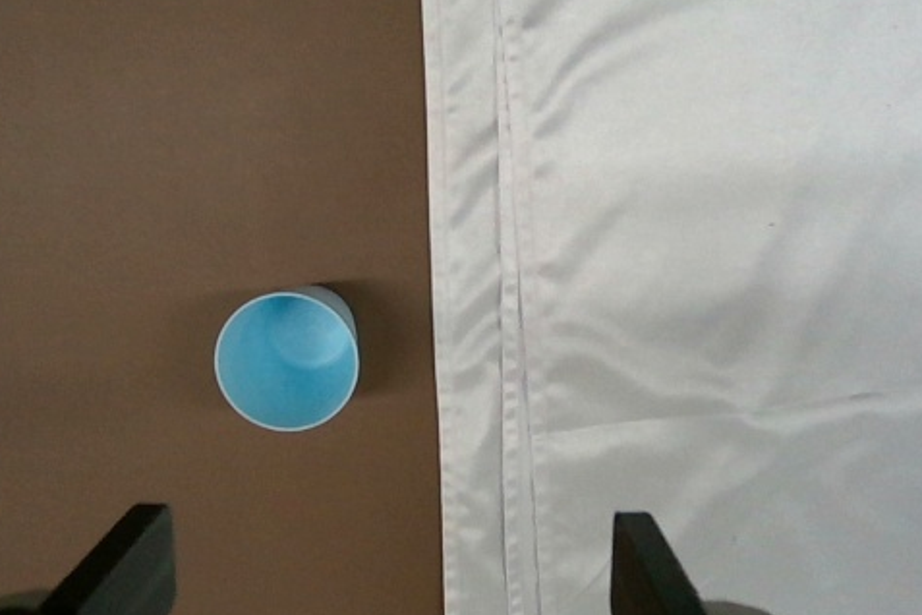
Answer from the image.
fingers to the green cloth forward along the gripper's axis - Can't see any green cloth.
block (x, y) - No block in view.
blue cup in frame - 1.
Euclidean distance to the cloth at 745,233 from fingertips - 15 inches.
